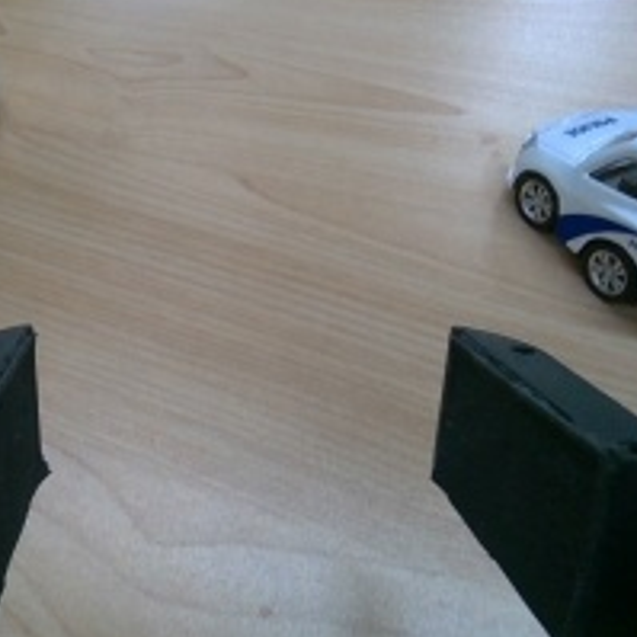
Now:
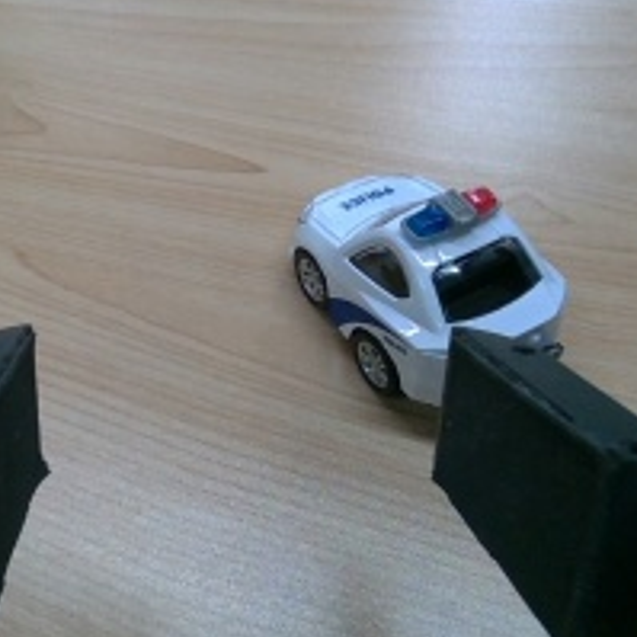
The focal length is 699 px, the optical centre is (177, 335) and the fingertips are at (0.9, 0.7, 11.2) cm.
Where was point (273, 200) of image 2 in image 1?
[477, 137]
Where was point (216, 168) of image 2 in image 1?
[417, 109]
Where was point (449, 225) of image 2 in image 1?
out of view
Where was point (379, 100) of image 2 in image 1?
[564, 52]
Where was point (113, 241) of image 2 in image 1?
[330, 171]
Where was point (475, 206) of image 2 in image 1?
out of view
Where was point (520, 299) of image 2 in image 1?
out of view
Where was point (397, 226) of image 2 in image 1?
out of view
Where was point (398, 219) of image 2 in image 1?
out of view
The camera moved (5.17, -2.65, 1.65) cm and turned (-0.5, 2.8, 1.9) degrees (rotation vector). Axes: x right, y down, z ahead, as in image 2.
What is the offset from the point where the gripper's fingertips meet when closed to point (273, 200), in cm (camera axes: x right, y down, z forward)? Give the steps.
In image 1: (477, 137)
Lens distortion: small
Without the rotation = (477, 137) rotated by (0.5, -2.8, -1.9) degrees = (431, 125)
Shift in x = 431 - 273 = 158 px
Pixels from centre = 431 - 177 = 254 px
Depth = (focal length * move right - pixels from centre * move ahead) / shift = (699 * 5.17 - 254 * 1.65) / 158 = (3613.83 - 419.1) / 158 = 3194.73 / 158 = 20.2 cm
Right of the camera = (x - centre x) * depth / focal length = (273 - 177) * 20.2 / 699 = 2.8 cm
Down from the camera = (y - centre y) * depth / focal length = (200 - 335) * 20.2 / 699 = -3.9 cm
Offset = (right, down, depth) - fingertips = (2.8, -3.9, 20.2) - (0.9, 0.7, 11.2) = (1.9, -4.6, 9.0) cm
Would the fingertips close on that exact spot? no
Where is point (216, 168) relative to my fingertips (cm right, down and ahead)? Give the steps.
In image 1: (417, 109)
Lens distortion: small
Without the rotation = (417, 109) rotated by (0.5, -2.8, -1.9) degrees = (372, 99)
Shift in x = 372 - 216 = 156 px
Pixels from centre = 372 - 177 = 195 px
Depth = (focal length * move right - pixels from centre * move ahead) / shift = (699 * 5.17 - 195 * 1.65) / 156 = (3613.83 - 321.75) / 156 = 3292.08 / 156 = 21.1 cm
Right of the camera = (x - centre x) * depth / focal length = (216 - 177) * 21.1 / 699 = 1.2 cm
Down from the camera = (y - centre y) * depth / focal length = (168 - 335) * 21.1 / 699 = -5.0 cm
Offset = (right, down, depth) - fingertips = (1.2, -5.0, 21.1) - (0.9, 0.7, 11.2) = (0.3, -5.7, 9.9) cm
Would the fingertips close on that exact spot? no
